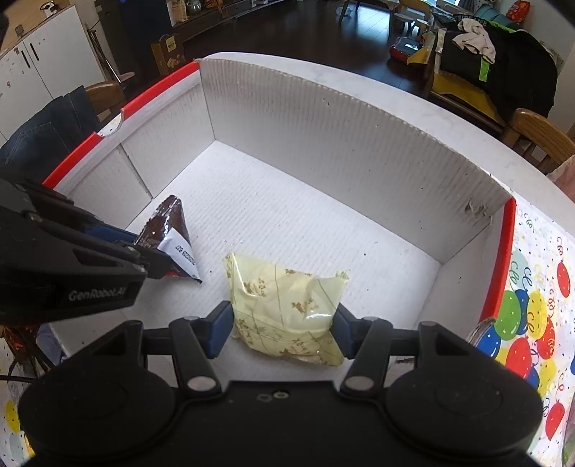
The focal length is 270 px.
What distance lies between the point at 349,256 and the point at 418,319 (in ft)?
0.265

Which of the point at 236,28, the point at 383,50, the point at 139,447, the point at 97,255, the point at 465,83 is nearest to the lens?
the point at 139,447

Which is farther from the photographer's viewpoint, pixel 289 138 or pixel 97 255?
pixel 289 138

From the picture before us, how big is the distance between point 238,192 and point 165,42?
2.150 metres

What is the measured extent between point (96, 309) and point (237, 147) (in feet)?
0.768

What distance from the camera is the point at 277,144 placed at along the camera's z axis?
24.1 centimetres

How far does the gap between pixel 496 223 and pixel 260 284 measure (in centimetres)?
15.5

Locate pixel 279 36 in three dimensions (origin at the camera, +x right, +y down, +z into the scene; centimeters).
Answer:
(-2.8, -201.9, 201.8)

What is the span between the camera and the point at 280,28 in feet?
6.992

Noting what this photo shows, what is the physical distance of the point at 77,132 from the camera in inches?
15.19

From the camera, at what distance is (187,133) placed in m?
0.240

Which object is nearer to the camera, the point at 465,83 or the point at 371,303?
the point at 371,303

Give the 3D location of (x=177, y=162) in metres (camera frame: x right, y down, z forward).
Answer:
(-0.108, -0.084, 0.252)

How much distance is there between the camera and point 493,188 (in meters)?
0.133

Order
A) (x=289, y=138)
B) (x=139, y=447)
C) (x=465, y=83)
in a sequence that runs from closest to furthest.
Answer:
(x=139, y=447) < (x=289, y=138) < (x=465, y=83)

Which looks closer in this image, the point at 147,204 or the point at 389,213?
the point at 389,213

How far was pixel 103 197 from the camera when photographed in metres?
0.189

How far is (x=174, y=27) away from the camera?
155.5 cm

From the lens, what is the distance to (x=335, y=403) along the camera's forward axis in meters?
0.051

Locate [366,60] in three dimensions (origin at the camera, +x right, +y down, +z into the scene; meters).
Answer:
(0.707, -1.555, 1.782)

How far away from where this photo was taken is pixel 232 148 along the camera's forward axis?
0.283 meters

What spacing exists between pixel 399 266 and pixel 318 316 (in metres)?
0.127

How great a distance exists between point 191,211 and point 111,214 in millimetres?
79
